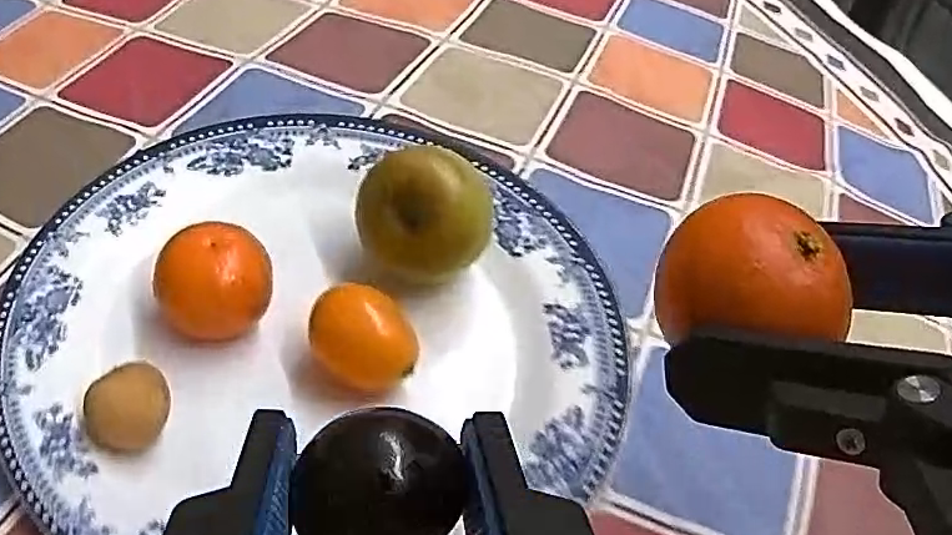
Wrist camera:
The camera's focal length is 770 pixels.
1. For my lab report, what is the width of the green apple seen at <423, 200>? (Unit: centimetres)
About 4.7 centimetres.
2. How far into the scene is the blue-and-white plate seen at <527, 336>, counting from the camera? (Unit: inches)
It's roughly 10.4 inches from the lens.
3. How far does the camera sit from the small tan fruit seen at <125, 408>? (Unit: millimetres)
It's about 213 millimetres away.
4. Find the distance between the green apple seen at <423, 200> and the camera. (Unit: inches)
I'd say 10.1 inches.
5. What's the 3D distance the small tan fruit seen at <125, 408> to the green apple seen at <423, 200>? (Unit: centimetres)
About 11.7 centimetres.
